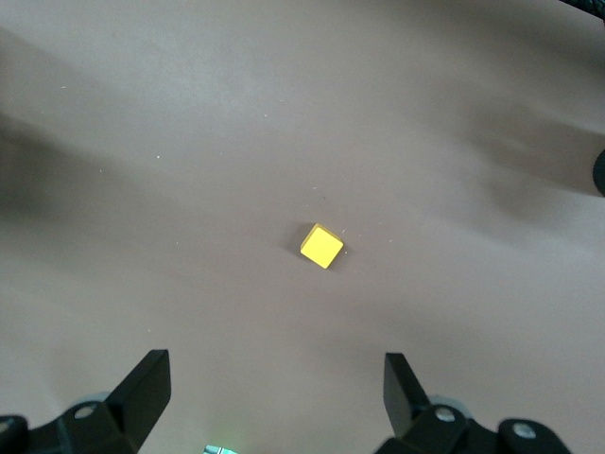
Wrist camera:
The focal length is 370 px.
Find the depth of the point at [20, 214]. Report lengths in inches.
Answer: Looks like 24.9 in.
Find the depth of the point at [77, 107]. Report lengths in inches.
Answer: Looks like 23.7 in.
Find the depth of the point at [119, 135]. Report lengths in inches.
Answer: Looks like 23.9 in.
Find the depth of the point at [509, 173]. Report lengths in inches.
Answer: Looks like 23.6 in.
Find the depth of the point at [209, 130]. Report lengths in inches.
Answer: Looks like 23.7 in.
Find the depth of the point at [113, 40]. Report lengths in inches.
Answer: Looks like 23.1 in.
